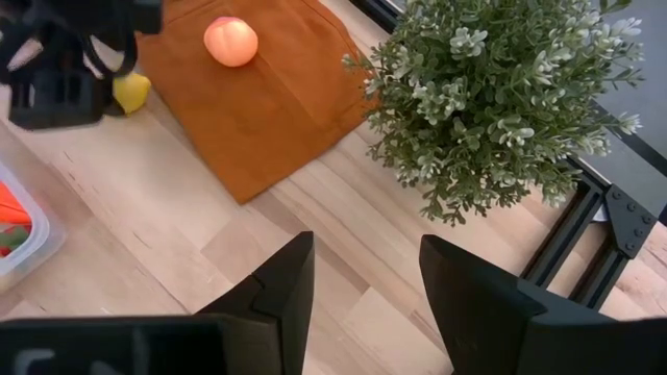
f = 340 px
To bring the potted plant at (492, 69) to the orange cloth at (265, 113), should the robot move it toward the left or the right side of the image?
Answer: Left
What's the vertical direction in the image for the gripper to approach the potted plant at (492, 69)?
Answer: Up
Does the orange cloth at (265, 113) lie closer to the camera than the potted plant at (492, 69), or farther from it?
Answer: Farther
